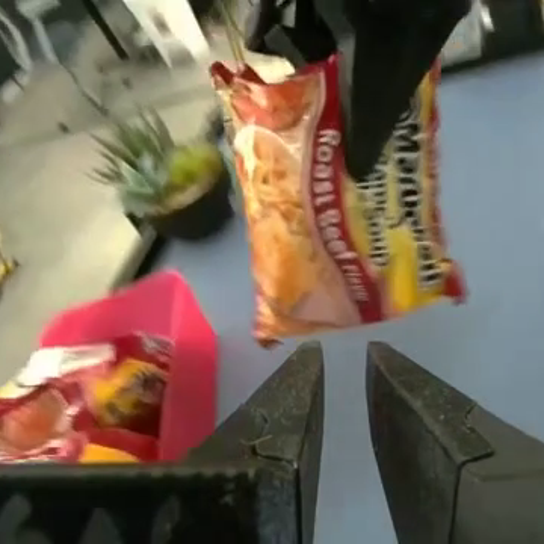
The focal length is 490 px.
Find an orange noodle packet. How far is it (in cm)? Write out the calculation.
Position in the image: (354, 266)
Edges: (246, 203), (436, 171)
Apparent size = sqrt((436 - 246)^2 + (203 - 171)^2) = 193 px
True size: about 8.6 cm
Distance = focal length * true size / apparent size = 490 * 8.6 / 193 = 21.8 cm
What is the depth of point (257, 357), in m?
0.371
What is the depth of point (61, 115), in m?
4.247
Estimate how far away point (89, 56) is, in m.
4.416
